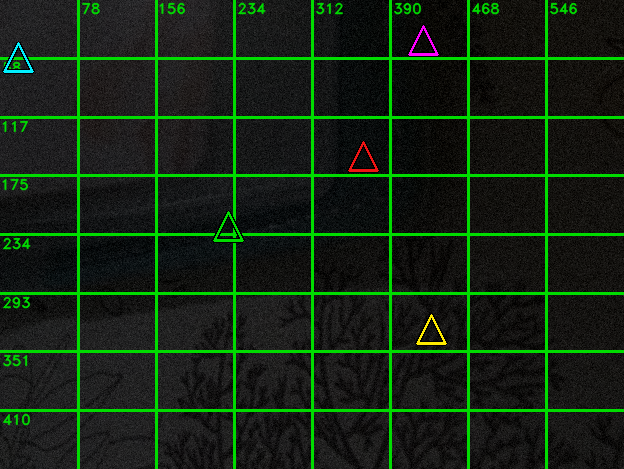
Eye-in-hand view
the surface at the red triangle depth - 8.0 cm
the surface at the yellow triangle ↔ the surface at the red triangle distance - 2.0 cm
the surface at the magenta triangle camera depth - 8.7 cm
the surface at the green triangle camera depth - 8.9 cm
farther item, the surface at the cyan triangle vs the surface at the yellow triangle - the surface at the cyan triangle
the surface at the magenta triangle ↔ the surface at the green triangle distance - 3.2 cm
